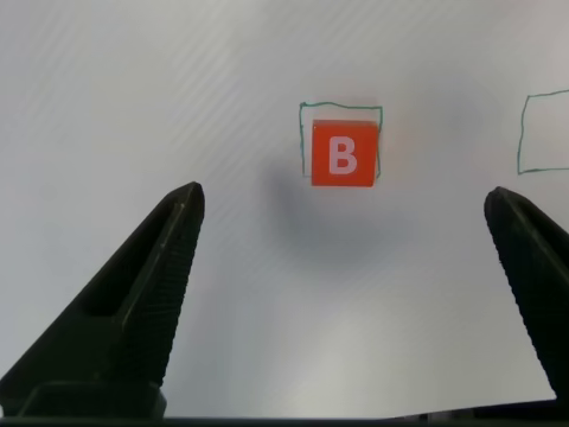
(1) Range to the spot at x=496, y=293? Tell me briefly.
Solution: The z-distance from the camera to the spot at x=496, y=293 is 21.7 centimeters.
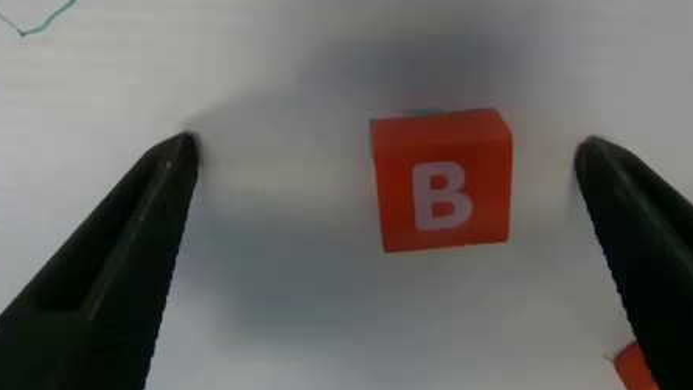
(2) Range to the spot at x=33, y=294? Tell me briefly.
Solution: The z-distance from the camera to the spot at x=33, y=294 is 7.8 centimeters.
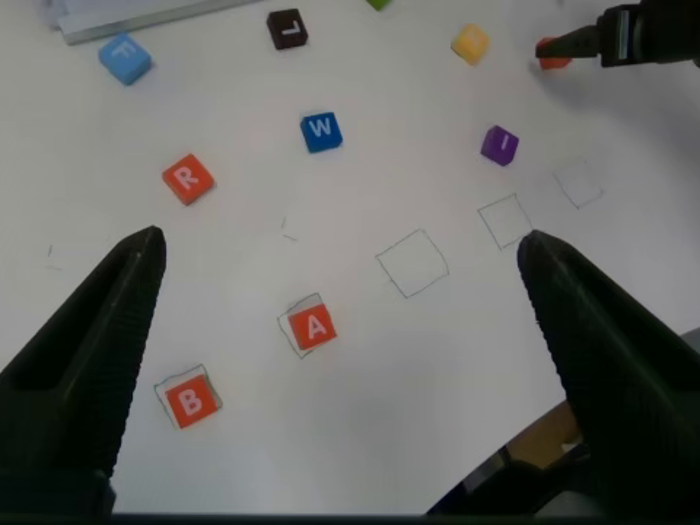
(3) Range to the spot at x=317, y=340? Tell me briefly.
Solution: The z-distance from the camera to the spot at x=317, y=340 is 38.2 centimeters.
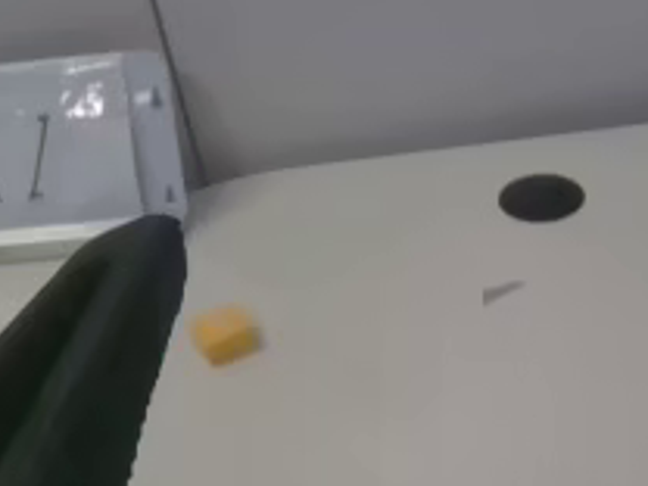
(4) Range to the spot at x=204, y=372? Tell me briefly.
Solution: The z-distance from the camera to the spot at x=204, y=372 is 60.1 centimeters.
